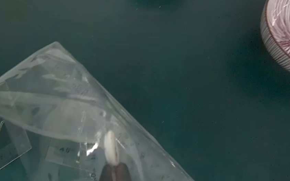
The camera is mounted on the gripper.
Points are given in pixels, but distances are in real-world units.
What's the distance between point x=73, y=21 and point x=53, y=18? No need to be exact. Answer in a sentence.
Taking depth into account, point x=73, y=21 and point x=53, y=18 are 3 cm apart.

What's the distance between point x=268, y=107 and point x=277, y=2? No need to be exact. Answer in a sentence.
Taking depth into account, point x=268, y=107 and point x=277, y=2 are 11 cm apart.

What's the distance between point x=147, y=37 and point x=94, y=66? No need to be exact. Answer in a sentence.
Taking depth into account, point x=147, y=37 and point x=94, y=66 are 8 cm apart.

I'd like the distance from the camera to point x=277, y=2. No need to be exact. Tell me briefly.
Point x=277, y=2 has a depth from the camera of 28 cm.

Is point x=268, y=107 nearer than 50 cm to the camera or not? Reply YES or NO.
YES.

